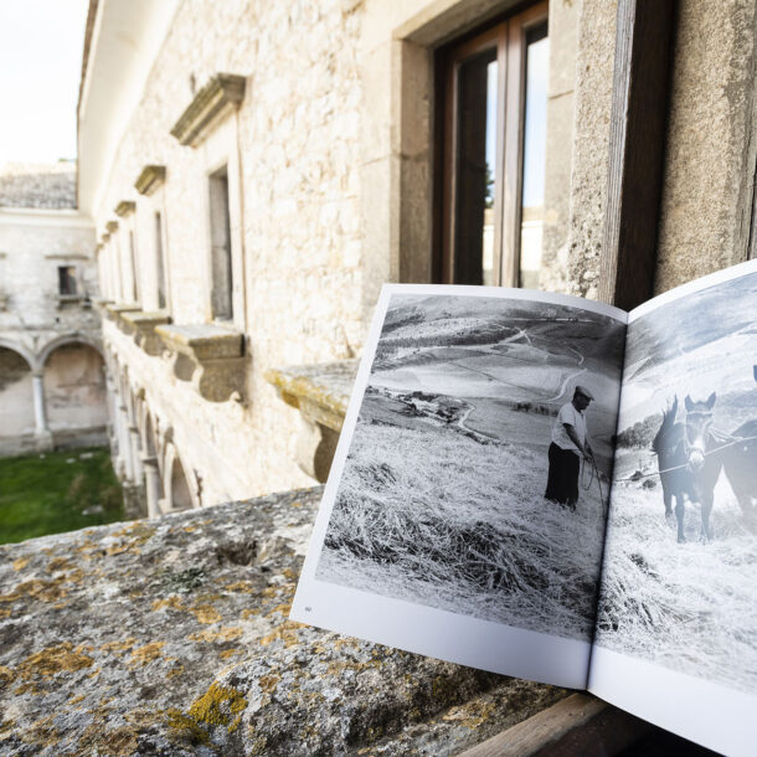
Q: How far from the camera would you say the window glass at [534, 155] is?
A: 300.7cm
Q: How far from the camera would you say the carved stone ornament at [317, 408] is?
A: 289.5cm
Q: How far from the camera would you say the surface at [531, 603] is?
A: 117.1cm
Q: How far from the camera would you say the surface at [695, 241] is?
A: 166.9cm
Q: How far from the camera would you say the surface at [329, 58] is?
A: 394.2cm
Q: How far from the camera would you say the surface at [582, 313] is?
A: 137.5cm
